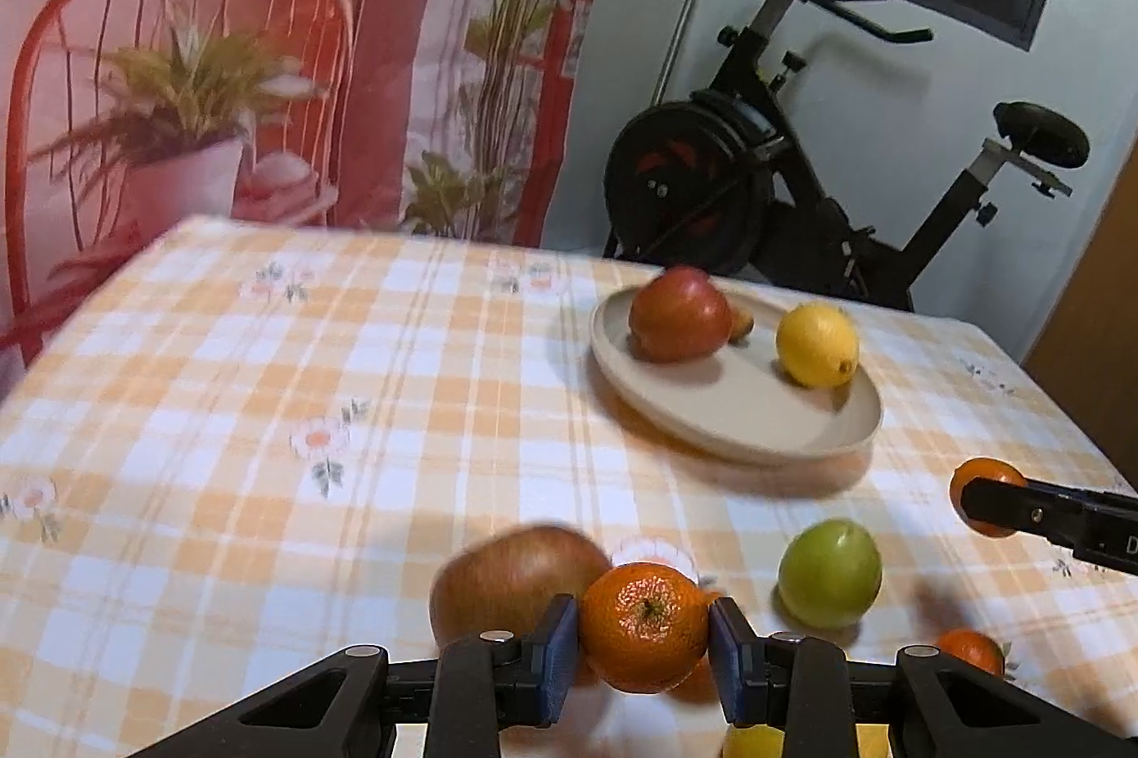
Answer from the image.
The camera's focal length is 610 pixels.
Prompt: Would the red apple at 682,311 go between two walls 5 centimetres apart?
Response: No

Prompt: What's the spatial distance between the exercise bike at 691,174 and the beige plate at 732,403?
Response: 115.8 centimetres

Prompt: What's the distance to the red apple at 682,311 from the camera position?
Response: 36.4 centimetres

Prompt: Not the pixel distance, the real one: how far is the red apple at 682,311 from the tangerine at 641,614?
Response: 25.7 centimetres

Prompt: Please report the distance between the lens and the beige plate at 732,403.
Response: 38.0 centimetres

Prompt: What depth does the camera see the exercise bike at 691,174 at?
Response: 133.6 centimetres

